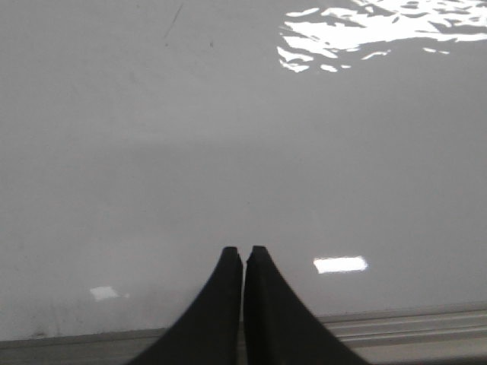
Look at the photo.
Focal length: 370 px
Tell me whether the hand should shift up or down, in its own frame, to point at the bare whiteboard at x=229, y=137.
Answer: Up.
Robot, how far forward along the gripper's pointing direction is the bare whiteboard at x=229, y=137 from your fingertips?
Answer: Approx. 2.3 inches.
